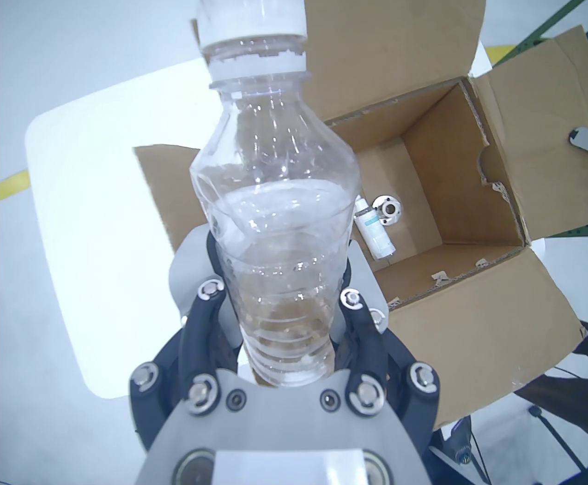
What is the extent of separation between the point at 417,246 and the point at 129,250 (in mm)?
552

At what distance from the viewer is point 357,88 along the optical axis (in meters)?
0.23

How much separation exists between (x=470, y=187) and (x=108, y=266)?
632mm

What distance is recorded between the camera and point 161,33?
38.76 inches

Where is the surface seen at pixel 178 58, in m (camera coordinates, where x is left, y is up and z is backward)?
(0.558, 0.891, -0.994)

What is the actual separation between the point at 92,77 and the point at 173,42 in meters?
0.44

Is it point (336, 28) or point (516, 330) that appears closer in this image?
point (336, 28)

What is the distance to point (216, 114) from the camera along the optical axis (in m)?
0.41

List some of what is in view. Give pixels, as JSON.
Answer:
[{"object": "water bottle", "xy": [275, 220]}]

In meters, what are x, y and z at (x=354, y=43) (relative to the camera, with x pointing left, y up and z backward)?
(-0.058, 0.189, -0.202)

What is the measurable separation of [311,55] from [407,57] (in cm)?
10.9

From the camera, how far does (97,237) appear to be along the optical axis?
0.39 m

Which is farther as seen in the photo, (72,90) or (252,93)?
(72,90)

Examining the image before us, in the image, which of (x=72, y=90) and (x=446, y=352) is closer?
(x=446, y=352)

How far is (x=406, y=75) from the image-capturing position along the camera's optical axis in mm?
240

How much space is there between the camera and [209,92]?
1.344ft

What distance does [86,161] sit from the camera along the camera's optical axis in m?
0.39

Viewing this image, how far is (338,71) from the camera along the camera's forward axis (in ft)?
0.71
